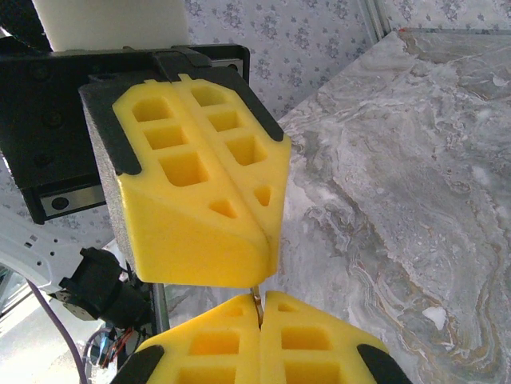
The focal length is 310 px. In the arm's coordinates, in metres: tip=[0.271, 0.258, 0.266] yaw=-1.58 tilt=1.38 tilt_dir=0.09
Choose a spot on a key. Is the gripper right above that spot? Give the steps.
Key: at (255, 298)
Spot straight below the gripper: (260, 310)
Offset right in the image ~ 0.004 m
Offset up in the image ~ -0.002 m
Image right, in the arm's axes = (cos(yaw), sin(yaw)) = (cos(-1.58), sin(-1.58)) = (-0.009, -1.000)
Image up, in the arm's axes = (-sin(yaw), cos(yaw)) = (1.000, -0.009)
Move = offset right * image right + offset up * image up = 0.004 * (-0.009, -1.000) + (-0.002) * (1.000, -0.009) = (-0.002, -0.004) m
Goal = tip + move = (0.271, 0.258) + (-0.002, -0.004) = (0.269, 0.254) m
Length of the move = sqrt((-0.002)**2 + (-0.004)**2) = 0.004 m
Lined up (within 0.02 m)? 0.004 < 0.02, so yes
